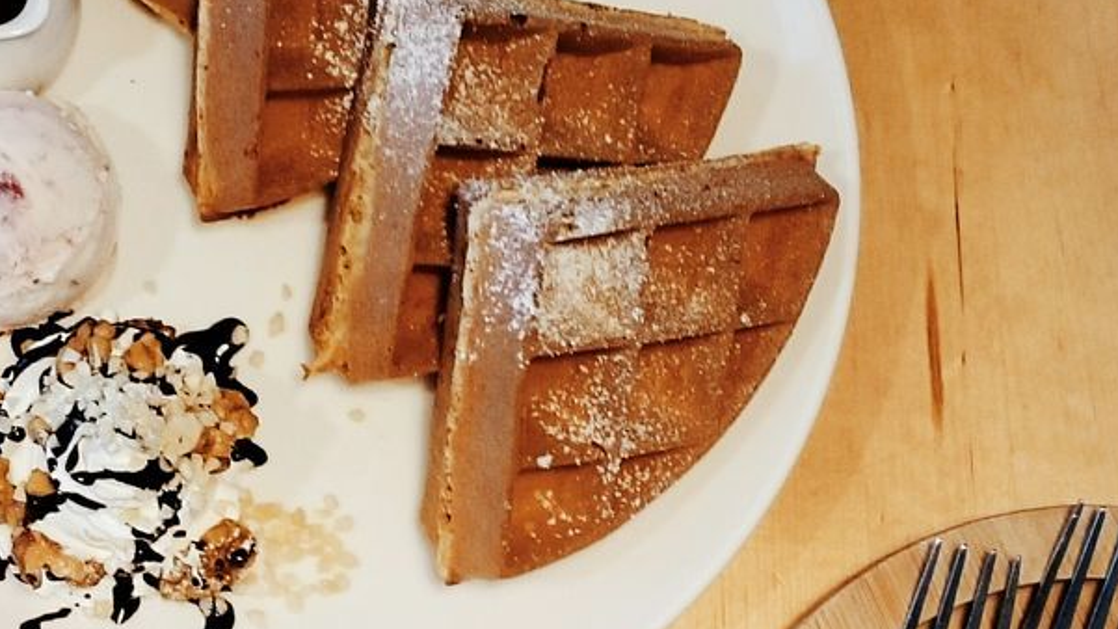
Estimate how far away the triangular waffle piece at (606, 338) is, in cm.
45.9
